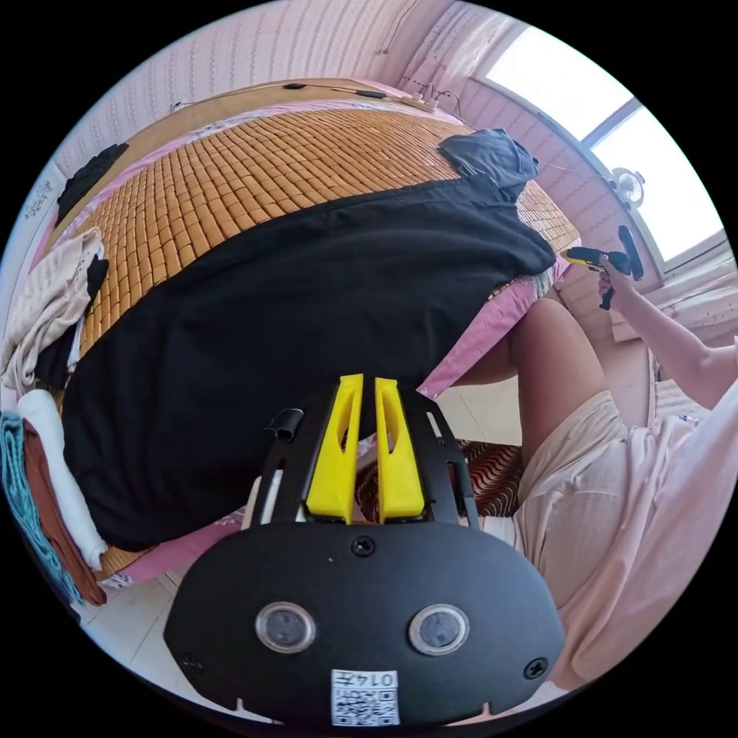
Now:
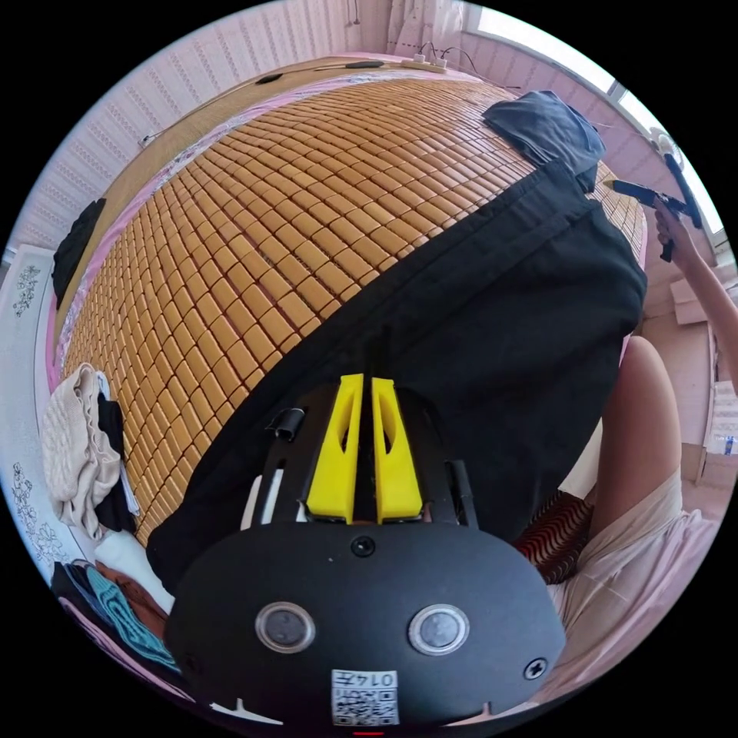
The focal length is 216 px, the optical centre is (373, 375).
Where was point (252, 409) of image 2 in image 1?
[226, 251]
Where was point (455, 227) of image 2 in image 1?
[383, 192]
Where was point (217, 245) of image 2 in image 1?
[232, 178]
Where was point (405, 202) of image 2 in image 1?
[356, 178]
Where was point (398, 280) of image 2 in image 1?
[339, 206]
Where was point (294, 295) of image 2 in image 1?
[275, 205]
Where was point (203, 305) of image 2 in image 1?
[213, 204]
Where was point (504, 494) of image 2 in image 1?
[398, 319]
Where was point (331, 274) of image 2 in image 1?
[301, 199]
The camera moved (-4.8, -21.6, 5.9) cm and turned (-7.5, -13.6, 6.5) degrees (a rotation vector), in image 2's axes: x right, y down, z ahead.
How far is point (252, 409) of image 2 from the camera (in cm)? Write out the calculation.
Same point in image 1: (226, 251)
Lens distortion: too large to triangulate
Depth by eye ≈ 19.2 cm
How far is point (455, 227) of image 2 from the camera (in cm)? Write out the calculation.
Same point in image 1: (383, 192)
Lens distortion: too large to triangulate
Depth by eye ≈ 20.9 cm
